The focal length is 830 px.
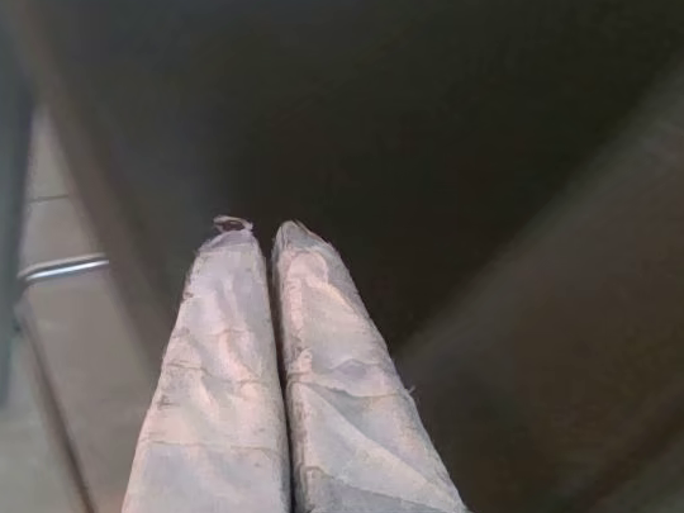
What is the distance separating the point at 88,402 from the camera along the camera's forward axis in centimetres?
81.6

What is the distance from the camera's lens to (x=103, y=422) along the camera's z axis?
0.81 metres

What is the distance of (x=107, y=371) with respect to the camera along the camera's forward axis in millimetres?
846

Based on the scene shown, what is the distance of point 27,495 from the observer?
0.73m
